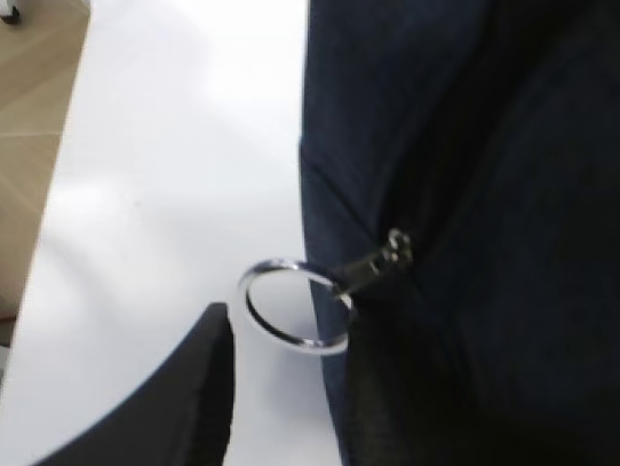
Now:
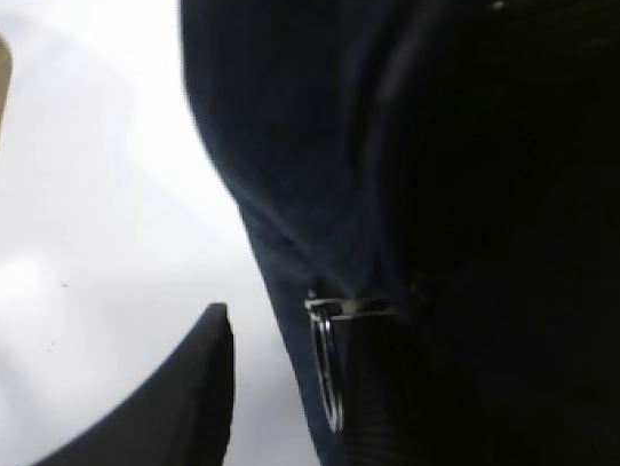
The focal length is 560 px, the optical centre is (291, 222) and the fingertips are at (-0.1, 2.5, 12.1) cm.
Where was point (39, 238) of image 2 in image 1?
[113, 162]
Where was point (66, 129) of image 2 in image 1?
[141, 71]
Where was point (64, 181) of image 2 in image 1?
[137, 115]
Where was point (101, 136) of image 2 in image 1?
[173, 80]
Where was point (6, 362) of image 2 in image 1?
[83, 265]
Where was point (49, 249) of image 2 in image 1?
[123, 172]
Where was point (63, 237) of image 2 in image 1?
[136, 163]
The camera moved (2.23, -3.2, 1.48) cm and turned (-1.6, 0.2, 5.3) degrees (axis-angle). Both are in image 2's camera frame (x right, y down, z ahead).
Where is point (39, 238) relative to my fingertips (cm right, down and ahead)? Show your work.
Match in image 1: (113, 162)
Lens distortion: small
With the camera's turn undone = (113, 162) rotated by (1.6, -0.2, -5.3) degrees = (105, 163)
Parallax in y = 163 - 238 = -75 px
Pixels from centre = 163 - 222 = -59 px
Depth = (focal length × move down - pixels from centre × move ahead) / parallax = (560 × (-3.2) - (-59) × 1.48) / (-75) = (-1792 - (-87.32)) / (-75) = -1704.68 / (-75) = 22.7 cm
Right of the camera = (x - centre x) × depth / focal length = (39 - 291) × 22.7 / 560 = -10.2 cm
Down from the camera = (y - centre y) × depth / focal length = (238 - 222) × 22.7 / 560 = 0.6 cm
Offset = (right, down, depth) - fingertips = (-10.2, 0.6, 22.7) - (-0.1, 2.5, 12.1) = (-10.1, -1.9, 10.6) cm
Between the fingers? no
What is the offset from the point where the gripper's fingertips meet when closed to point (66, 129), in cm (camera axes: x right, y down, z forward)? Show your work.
Match in image 1: (141, 71)
Lens distortion: small
With the camera's turn undone = (141, 71) rotated by (1.6, -0.2, -5.3) degrees = (124, 69)
Parallax in y = 69 - 129 = -60 px
Pixels from centre = 69 - 222 = -153 px
Depth = (focal length × move down - pixels from centre × move ahead) / parallax = (560 × (-3.2) - (-153) × 1.48) / (-60) = (-1792 - (-226.44)) / (-60) = -1565.56 / (-60) = 26.1 cm
Right of the camera = (x - centre x) × depth / focal length = (66 - 291) × 26.1 / 560 = -10.5 cm
Down from the camera = (y - centre y) × depth / focal length = (129 - 222) × 26.1 / 560 = -4.3 cm
Offset = (right, down, depth) - fingertips = (-10.5, -4.3, 26.1) - (-0.1, 2.5, 12.1) = (-10.4, -6.8, 14.0) cm
Between the fingers? no
